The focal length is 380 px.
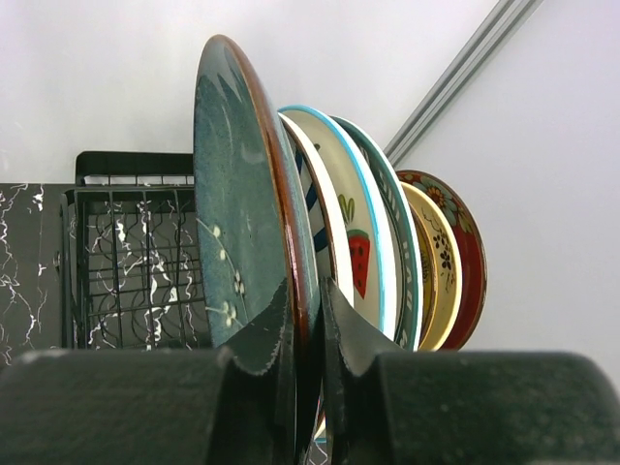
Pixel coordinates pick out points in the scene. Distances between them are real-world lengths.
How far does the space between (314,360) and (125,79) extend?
433 millimetres

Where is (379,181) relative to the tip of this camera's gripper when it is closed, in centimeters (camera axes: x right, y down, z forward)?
(3.3, -4.5, 3.1)

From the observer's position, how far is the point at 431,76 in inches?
21.60

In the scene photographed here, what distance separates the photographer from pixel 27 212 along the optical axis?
48.9cm

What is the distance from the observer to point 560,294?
17.58 inches

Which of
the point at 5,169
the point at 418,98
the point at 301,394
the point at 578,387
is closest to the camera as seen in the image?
the point at 578,387

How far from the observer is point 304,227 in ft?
0.358

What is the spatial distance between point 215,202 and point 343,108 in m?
0.369

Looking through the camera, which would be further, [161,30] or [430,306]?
[161,30]

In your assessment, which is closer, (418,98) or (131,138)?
(131,138)

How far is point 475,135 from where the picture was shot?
0.535m

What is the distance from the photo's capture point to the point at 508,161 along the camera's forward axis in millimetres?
495

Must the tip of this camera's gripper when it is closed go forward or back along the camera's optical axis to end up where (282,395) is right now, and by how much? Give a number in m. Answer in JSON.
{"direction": "back", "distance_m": 0.076}

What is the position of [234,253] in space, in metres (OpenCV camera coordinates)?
(-0.049, 0.010, 0.234)

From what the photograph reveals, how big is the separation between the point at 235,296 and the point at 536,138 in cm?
42.1

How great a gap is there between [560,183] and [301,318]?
453mm

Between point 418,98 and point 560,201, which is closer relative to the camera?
point 560,201

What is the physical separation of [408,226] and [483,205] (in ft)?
1.351

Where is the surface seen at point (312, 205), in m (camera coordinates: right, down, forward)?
(-0.001, -0.013, 0.166)

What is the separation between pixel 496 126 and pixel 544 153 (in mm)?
78

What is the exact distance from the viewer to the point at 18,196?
0.496 m

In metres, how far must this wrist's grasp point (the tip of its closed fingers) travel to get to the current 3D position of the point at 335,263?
0.014

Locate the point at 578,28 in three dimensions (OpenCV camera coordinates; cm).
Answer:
(29.1, -22.8, 41.2)

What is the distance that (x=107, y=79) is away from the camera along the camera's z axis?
1.357 feet

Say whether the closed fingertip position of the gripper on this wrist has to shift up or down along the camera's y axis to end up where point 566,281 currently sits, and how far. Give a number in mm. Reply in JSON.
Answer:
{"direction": "down", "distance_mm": 33}

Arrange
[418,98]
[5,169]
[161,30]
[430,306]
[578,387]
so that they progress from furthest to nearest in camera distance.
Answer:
1. [418,98]
2. [5,169]
3. [161,30]
4. [430,306]
5. [578,387]

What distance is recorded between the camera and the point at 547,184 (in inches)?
17.79
